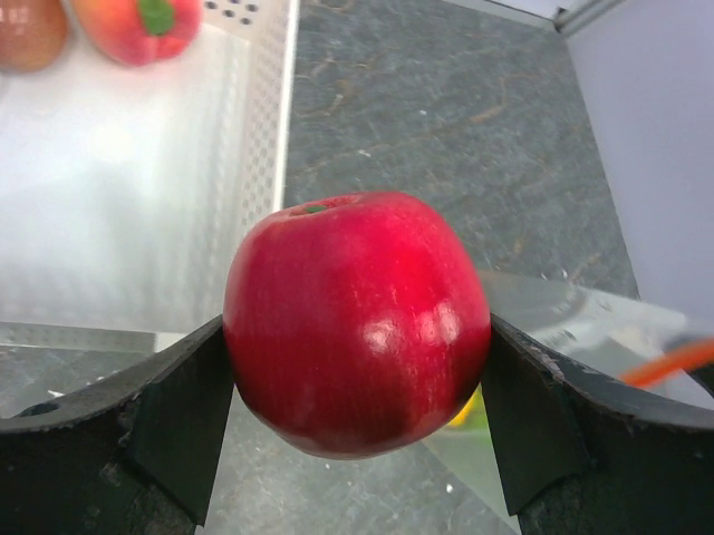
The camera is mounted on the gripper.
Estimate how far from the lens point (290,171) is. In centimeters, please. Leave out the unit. 39.1
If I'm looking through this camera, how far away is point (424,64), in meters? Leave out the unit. 0.515
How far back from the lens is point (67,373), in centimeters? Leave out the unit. 27.5
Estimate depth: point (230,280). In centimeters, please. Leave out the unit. 12.0
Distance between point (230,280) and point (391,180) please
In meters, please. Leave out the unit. 0.350
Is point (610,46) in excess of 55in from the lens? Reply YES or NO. NO
